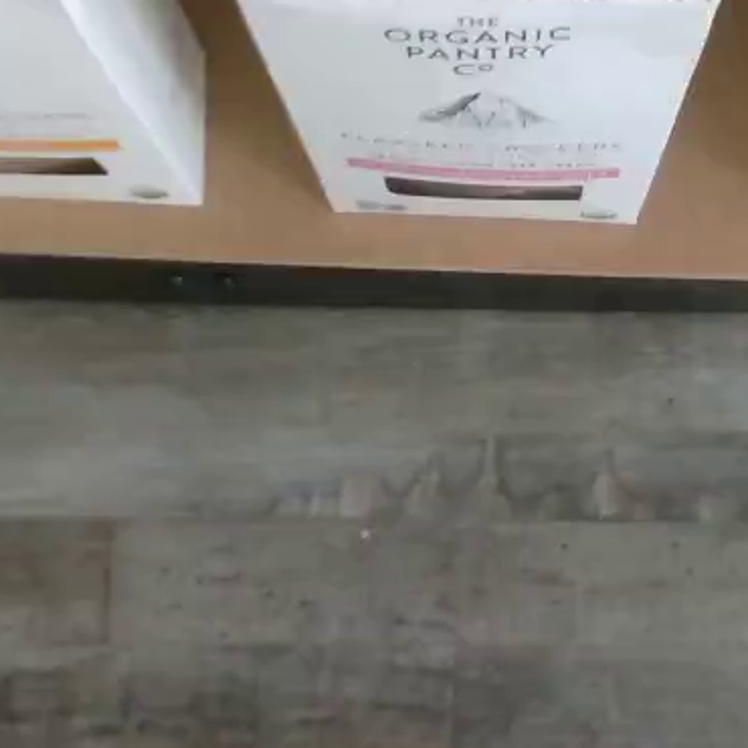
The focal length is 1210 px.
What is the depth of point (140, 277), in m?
0.512
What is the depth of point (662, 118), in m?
0.373
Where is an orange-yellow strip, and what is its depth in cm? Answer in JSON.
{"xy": [31, 146], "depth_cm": 41.4}
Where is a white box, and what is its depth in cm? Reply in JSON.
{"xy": [526, 102], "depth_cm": 35.7}
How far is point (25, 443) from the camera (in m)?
0.534
